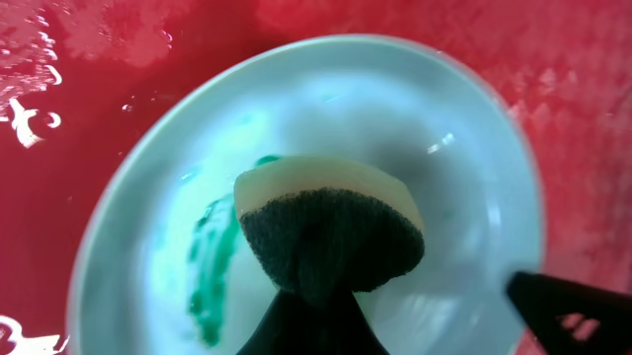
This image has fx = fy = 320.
Q1. Which is further into the scene, the spot at pixel x=300, y=47 or the spot at pixel x=418, y=330?
(A) the spot at pixel x=418, y=330
(B) the spot at pixel x=300, y=47
A1. A

Q2. Please report the distance between the lens and the spot at pixel x=165, y=54.
(A) 8.9 inches
(B) 4.1 inches
A2. B

Q3. Find the distance between the spot at pixel x=487, y=306 and the camera.
(A) 21.7 inches
(B) 11.7 inches
(C) 6.3 inches
A3. C

Q4. Kindly provide the distance between the spot at pixel x=300, y=47 and the spot at pixel x=418, y=330.
(A) 5.3 inches
(B) 3.6 inches
A4. A

Q5. Which is closer to where the photo was taken from, the spot at pixel x=155, y=153 or the spot at pixel x=478, y=60?
(A) the spot at pixel x=155, y=153
(B) the spot at pixel x=478, y=60
A5. A

Q6. Give the depth of the spot at pixel x=225, y=233 relative to the camera.
(A) 4.6 inches
(B) 6.8 inches
(C) 3.1 inches
A6. A

Q7. Could you work out the distance between the spot at pixel x=165, y=54 and the spot at pixel x=487, y=306?
(A) 3.6 inches
(B) 7.1 inches
A7. B

Q8. How far is it from the spot at pixel x=478, y=60 over to the spot at pixel x=225, y=233?
(A) 15.6 inches
(B) 5.3 inches
(C) 9.1 inches
A8. B

